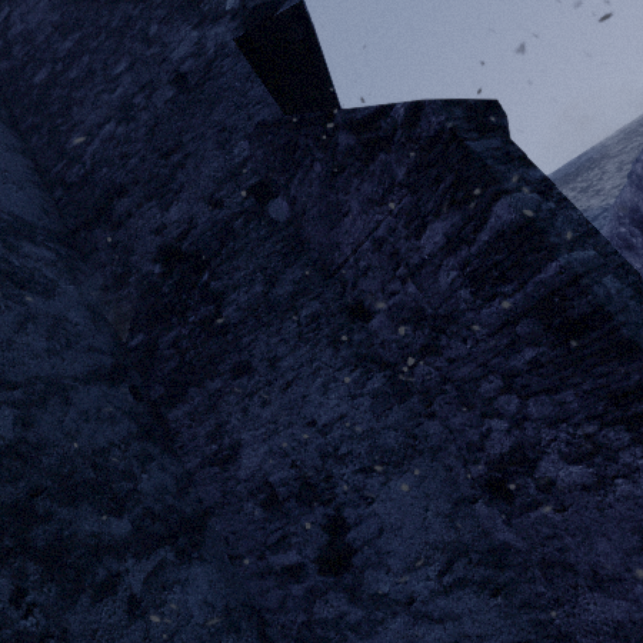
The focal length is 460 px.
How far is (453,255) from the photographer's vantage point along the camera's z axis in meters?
2.90

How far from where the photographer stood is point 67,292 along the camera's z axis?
387 centimetres

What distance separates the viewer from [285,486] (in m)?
3.63

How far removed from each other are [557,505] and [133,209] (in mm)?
4189

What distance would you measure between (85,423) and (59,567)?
1.04 metres

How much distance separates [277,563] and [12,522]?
2.04 metres

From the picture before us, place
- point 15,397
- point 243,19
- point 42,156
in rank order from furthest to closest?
point 42,156 > point 243,19 > point 15,397

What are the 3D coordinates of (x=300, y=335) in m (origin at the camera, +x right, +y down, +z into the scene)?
(-0.19, 0.11, 3.75)

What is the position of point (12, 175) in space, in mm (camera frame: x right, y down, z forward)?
(-3011, -1421, 4195)

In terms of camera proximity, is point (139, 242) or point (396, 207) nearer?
point (396, 207)

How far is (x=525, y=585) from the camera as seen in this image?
311cm

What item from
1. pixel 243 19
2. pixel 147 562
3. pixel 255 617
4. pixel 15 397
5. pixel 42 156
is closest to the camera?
pixel 15 397

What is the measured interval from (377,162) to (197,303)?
1.97m

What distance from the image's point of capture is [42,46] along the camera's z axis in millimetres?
4971

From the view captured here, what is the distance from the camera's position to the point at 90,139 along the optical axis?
461 centimetres

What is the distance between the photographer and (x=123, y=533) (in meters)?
2.85

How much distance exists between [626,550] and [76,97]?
19.7 ft

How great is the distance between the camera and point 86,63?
474 centimetres

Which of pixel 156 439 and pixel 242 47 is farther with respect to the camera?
pixel 242 47

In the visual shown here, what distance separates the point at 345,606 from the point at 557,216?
3.04 m

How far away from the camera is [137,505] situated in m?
3.11

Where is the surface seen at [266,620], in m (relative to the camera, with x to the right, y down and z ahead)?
(-0.45, 2.38, 3.55)
